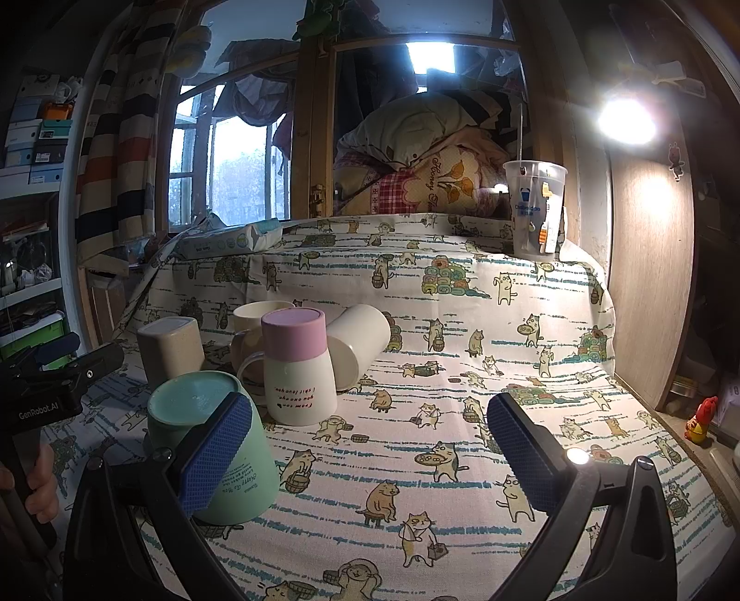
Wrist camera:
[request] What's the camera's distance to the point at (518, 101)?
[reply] Approximately 18.3 inches
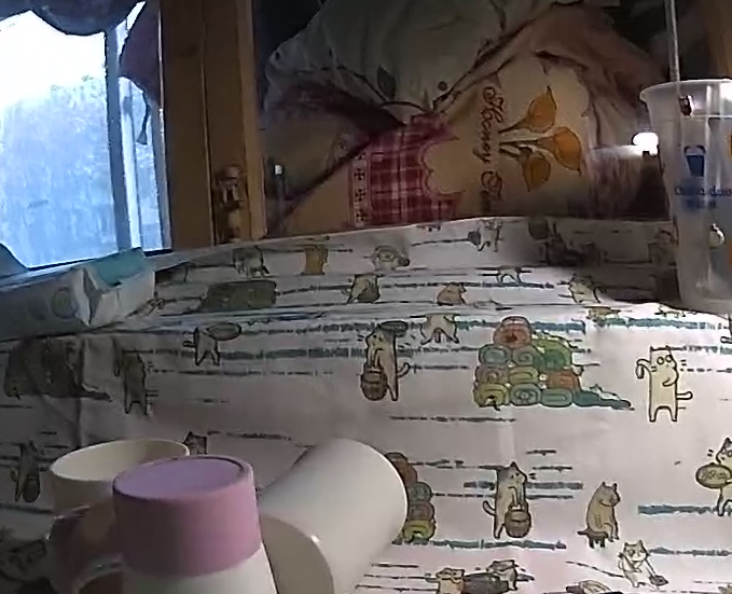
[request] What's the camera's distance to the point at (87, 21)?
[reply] Approximately 33.9 inches
